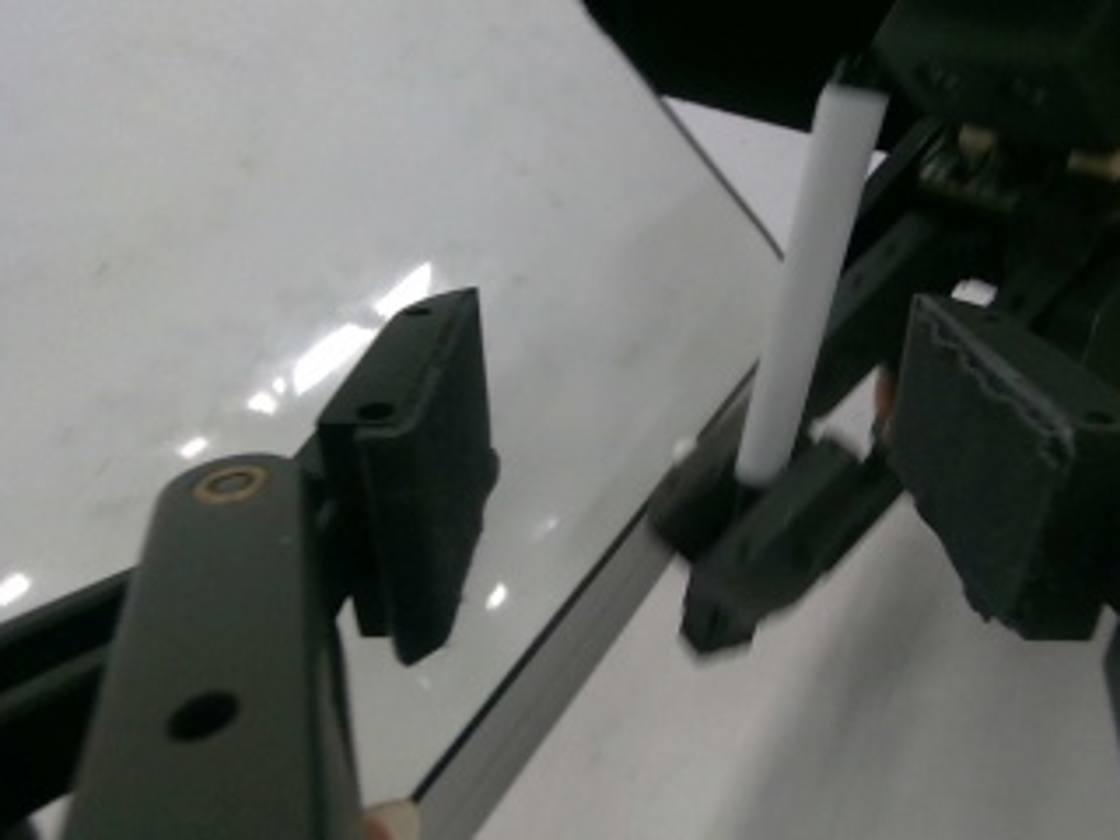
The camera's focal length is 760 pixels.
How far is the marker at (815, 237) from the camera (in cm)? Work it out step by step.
True size ≈ 7.4 cm
Edges: (749, 483), (857, 84)
Apparent size = sqrt((857 - 749)^2 + (483 - 84)^2) = 413 px
Distance = focal length * true size / apparent size = 760 * 7.4 / 413 = 13.6 cm
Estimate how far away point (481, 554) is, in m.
0.216
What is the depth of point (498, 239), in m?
0.249
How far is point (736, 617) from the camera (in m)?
0.150
